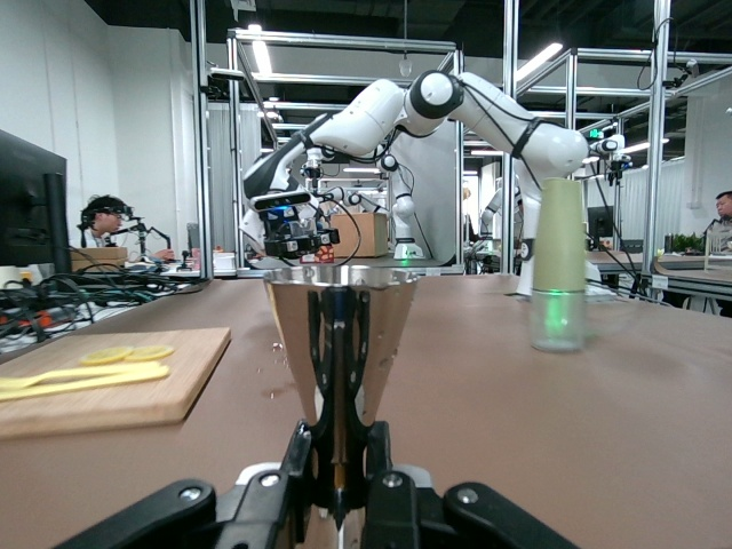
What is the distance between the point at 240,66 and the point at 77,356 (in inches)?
83.78

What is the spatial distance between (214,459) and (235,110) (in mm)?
2126

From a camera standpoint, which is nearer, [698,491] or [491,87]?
[698,491]

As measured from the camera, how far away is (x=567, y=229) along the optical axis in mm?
583

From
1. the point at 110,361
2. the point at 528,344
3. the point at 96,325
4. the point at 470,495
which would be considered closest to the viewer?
the point at 470,495

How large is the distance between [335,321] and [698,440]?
36.3 centimetres

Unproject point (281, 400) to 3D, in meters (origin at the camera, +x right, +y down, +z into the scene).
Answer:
(-0.086, 0.119, 0.434)

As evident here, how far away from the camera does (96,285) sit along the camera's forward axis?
124.7cm

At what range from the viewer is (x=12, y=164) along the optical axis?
102.5 centimetres

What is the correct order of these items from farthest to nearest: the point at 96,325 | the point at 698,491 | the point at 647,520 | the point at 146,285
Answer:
the point at 146,285
the point at 96,325
the point at 698,491
the point at 647,520

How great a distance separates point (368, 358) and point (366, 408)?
17 millimetres

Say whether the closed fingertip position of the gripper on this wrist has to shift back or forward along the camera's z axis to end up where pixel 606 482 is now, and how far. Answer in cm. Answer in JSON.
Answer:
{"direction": "forward", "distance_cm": 11.8}

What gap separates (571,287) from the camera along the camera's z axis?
58.6cm

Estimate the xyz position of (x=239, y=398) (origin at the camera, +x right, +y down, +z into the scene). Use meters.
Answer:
(-0.130, 0.119, 0.442)

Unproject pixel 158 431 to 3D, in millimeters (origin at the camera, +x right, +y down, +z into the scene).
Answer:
(-176, 127, 365)

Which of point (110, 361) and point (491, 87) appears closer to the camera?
point (110, 361)

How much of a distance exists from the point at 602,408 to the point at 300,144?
0.698 meters

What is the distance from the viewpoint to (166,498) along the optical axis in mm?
108

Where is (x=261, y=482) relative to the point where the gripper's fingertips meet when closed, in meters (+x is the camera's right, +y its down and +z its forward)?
(-0.018, -0.009, -0.048)

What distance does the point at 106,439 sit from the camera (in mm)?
352

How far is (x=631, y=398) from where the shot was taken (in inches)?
16.80

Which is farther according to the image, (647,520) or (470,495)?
(647,520)

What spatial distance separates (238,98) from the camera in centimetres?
212.0

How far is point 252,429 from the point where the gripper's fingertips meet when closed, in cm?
23.1

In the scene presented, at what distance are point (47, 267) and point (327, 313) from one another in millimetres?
1347

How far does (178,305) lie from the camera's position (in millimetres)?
1068

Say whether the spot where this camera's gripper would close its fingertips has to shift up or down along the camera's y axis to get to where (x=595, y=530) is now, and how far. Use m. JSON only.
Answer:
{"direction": "down", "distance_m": 0.073}
